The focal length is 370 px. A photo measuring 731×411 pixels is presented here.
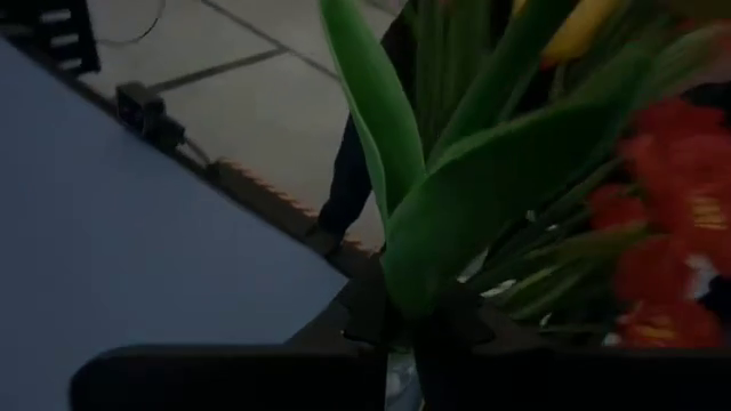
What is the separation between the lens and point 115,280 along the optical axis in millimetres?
312

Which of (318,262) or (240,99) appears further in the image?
(240,99)

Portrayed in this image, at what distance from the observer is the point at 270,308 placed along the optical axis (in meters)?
0.338

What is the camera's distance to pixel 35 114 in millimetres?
404

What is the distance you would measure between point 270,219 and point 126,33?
7.508 feet

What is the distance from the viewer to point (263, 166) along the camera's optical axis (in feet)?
5.495

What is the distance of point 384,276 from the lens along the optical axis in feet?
0.279

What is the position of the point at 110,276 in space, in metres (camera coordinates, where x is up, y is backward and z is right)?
(-0.058, -0.313, -0.220)

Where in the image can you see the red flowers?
(675, 217)

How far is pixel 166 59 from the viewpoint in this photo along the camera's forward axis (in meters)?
1.998

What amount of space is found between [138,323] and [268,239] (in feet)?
0.453

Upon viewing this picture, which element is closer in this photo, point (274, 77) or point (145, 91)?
point (145, 91)

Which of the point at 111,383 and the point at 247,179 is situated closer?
the point at 111,383

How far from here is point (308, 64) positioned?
2.442 m

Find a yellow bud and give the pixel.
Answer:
(577, 27)

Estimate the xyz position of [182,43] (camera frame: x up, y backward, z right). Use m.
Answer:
(0.967, -2.149, -1.089)

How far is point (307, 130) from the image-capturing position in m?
1.945

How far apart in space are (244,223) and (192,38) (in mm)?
2304

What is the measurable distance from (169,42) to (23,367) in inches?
92.00
